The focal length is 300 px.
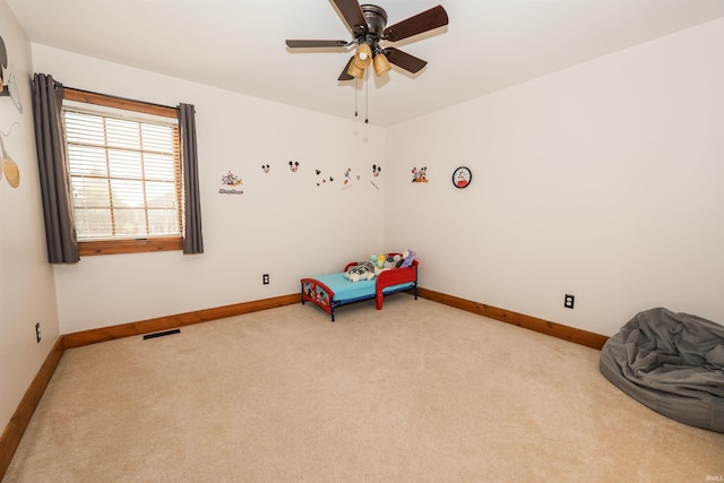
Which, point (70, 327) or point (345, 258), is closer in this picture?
point (70, 327)

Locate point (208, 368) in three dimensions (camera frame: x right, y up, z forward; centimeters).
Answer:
(-123, -101, 237)

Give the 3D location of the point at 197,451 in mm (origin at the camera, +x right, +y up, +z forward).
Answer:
(-865, -1106, 1558)

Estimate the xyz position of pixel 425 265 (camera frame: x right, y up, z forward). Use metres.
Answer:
(0.92, -0.34, 4.25)

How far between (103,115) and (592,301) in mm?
4804

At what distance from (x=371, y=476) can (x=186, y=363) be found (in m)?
1.81

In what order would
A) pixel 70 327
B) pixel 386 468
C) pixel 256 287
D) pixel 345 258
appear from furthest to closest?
pixel 345 258 > pixel 256 287 > pixel 70 327 > pixel 386 468

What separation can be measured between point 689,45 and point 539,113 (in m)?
1.03

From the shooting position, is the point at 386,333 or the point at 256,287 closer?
the point at 386,333

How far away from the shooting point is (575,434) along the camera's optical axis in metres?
1.67

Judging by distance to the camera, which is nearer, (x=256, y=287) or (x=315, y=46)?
(x=315, y=46)

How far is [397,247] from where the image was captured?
4676 mm

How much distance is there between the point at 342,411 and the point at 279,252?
237 cm

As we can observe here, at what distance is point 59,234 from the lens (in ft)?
8.03

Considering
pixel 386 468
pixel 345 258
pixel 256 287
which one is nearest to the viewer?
pixel 386 468

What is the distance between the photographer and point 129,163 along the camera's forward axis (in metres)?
2.87

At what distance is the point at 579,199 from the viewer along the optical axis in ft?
9.07

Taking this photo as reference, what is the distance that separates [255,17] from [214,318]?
293cm

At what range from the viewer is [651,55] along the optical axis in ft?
7.63

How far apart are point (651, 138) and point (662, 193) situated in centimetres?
45

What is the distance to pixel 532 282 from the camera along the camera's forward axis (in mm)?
3148

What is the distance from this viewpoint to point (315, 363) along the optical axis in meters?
2.45

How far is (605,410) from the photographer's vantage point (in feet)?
6.16
